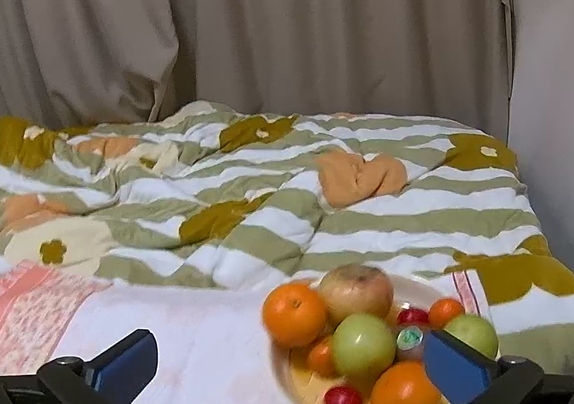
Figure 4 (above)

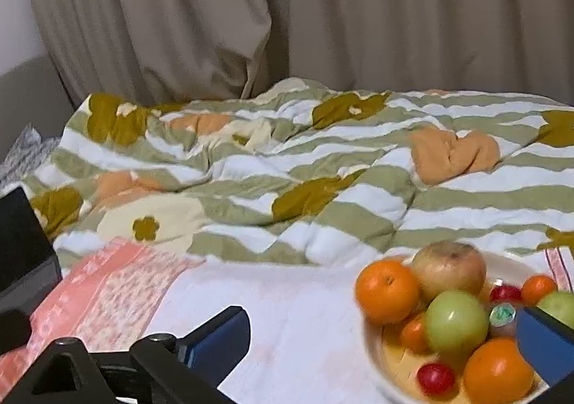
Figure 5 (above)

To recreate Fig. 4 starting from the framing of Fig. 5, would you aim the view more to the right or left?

Right

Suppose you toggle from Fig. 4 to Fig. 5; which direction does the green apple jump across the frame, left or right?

Right

